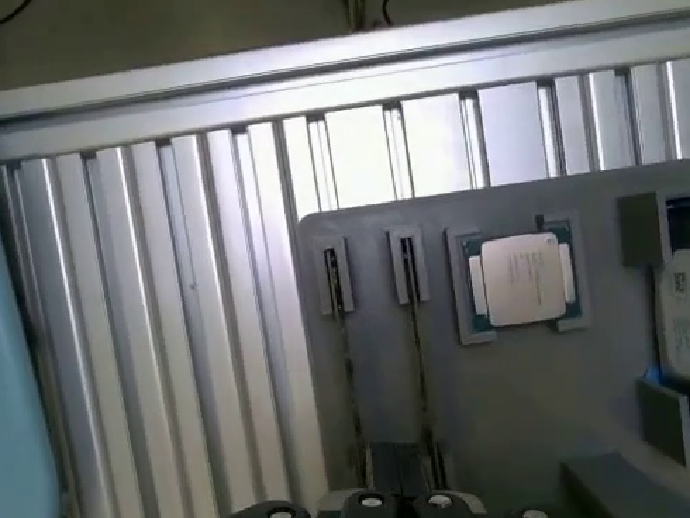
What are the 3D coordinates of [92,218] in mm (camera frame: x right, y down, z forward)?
(-133, -21, 294)

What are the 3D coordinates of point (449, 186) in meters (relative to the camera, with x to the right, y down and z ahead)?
(0.054, -0.037, 0.287)

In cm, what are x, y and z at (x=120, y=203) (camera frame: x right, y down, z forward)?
(-11.7, -2.9, 29.2)

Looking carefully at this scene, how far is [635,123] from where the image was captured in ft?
0.942

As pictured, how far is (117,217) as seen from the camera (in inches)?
11.49

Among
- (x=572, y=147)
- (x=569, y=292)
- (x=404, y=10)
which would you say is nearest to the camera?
(x=569, y=292)

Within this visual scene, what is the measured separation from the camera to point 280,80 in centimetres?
29.8

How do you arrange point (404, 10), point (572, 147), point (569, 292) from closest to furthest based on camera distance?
1. point (569, 292)
2. point (572, 147)
3. point (404, 10)

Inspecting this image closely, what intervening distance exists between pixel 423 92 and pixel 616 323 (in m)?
0.153

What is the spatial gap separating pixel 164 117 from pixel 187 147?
0.064 feet

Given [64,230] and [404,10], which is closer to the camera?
[64,230]

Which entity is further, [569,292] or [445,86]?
[445,86]

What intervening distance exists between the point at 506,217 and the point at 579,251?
39 mm

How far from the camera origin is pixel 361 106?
291 millimetres

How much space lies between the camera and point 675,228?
24.8 centimetres

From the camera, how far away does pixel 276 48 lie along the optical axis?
0.949 ft

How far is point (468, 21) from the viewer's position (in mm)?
287

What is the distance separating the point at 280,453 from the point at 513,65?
0.236 metres

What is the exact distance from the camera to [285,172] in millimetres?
291

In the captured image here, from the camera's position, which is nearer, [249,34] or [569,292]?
[569,292]

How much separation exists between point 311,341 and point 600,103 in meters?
0.192

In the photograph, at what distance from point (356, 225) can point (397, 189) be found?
3.0 cm

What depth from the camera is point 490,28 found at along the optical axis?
28.6 centimetres
